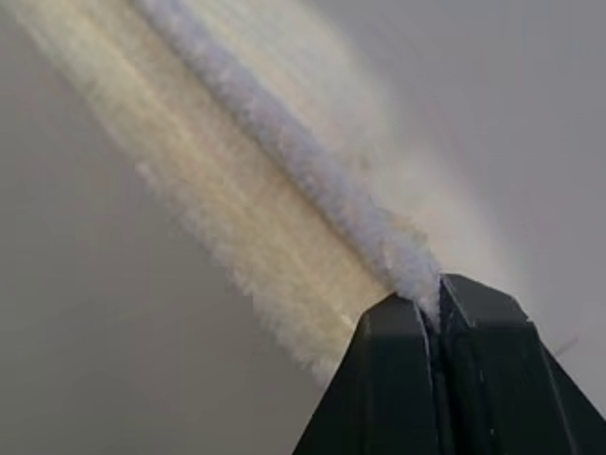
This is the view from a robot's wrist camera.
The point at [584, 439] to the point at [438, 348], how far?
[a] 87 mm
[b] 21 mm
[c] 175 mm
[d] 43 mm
[b]
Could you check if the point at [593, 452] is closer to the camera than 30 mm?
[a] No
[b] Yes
[a]
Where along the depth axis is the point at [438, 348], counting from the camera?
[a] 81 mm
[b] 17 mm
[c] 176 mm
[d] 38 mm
[a]
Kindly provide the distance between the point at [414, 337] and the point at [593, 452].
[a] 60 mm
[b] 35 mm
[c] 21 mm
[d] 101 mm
[c]
